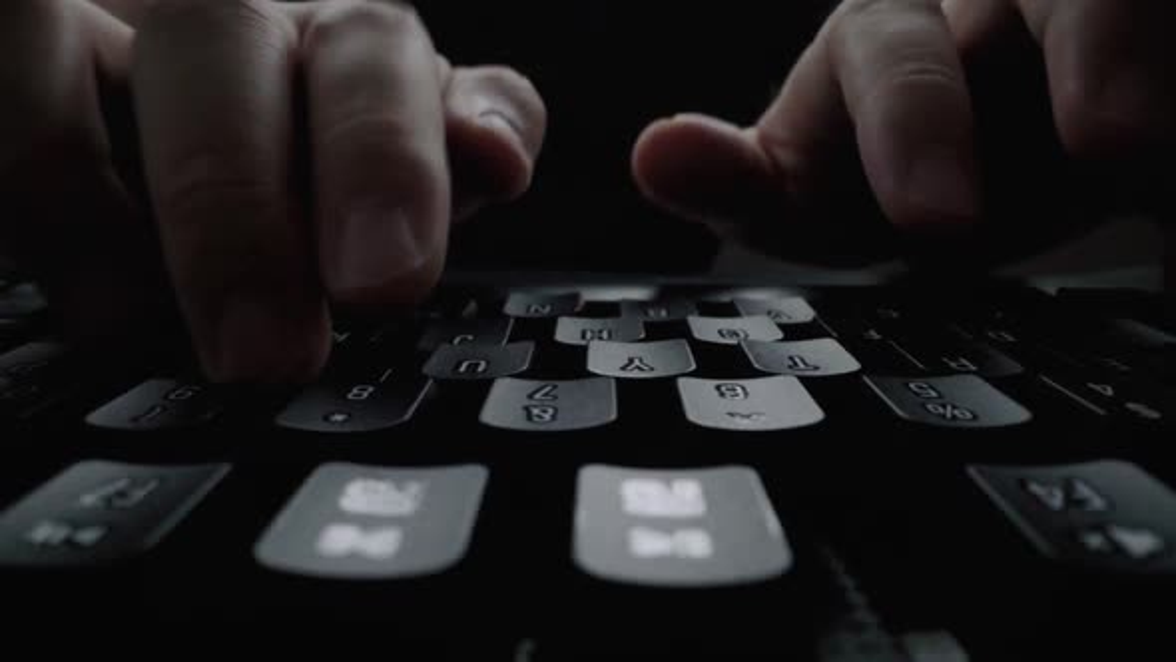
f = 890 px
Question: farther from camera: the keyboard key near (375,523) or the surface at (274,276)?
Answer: surface at (274,276)

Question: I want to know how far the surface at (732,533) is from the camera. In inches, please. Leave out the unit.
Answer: 2.4

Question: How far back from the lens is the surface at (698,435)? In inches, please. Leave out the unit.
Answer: 3.1

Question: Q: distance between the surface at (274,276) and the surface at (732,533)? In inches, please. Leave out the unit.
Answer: 2.1

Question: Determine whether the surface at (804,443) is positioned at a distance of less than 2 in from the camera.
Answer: No

